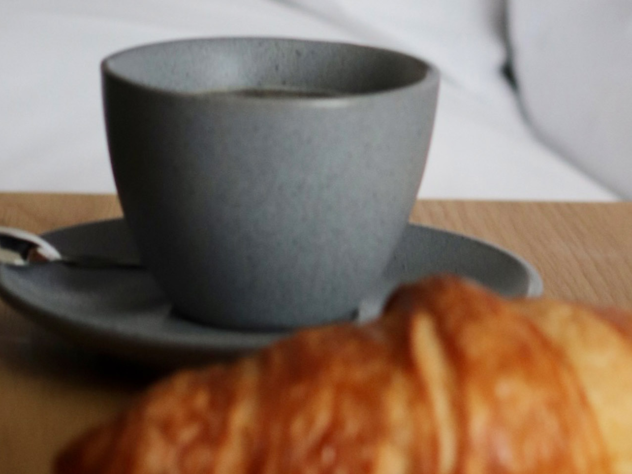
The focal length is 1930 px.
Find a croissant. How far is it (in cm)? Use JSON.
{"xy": [451, 427], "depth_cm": 39.7}
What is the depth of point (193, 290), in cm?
48.1
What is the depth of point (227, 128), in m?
0.45
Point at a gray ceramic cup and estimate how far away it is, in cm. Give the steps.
Pixel: (266, 172)
Edges: (111, 167), (422, 172)
Size in the image = sqrt((422 - 111)^2 + (172 - 167)^2) = 311 px
True size ≈ 7.5 cm
Distance = focal length * true size / size in the image = 1930 * 7.5 / 311 = 46.5 cm
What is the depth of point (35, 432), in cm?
45.4
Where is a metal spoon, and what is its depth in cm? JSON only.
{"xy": [23, 248], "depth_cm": 52.5}
